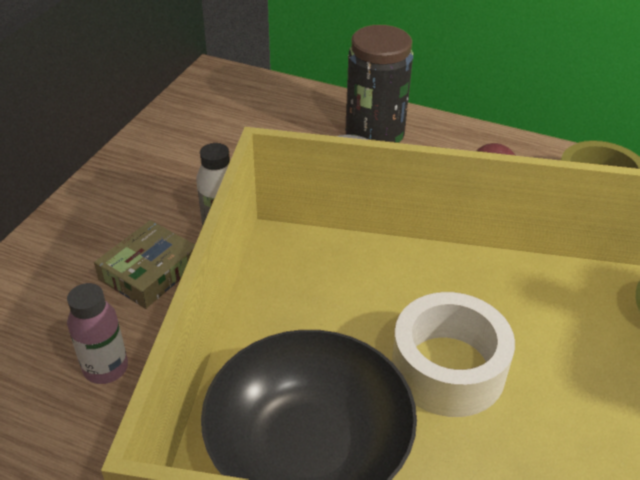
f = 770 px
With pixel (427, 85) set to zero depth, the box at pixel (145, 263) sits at -21.4in.
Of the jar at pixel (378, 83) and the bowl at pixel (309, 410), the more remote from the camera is the jar.
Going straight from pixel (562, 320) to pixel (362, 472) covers 10.6in.
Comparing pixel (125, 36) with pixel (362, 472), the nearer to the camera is pixel (362, 472).
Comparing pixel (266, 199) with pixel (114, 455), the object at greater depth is pixel (266, 199).
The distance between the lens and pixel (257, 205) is 33.5in.
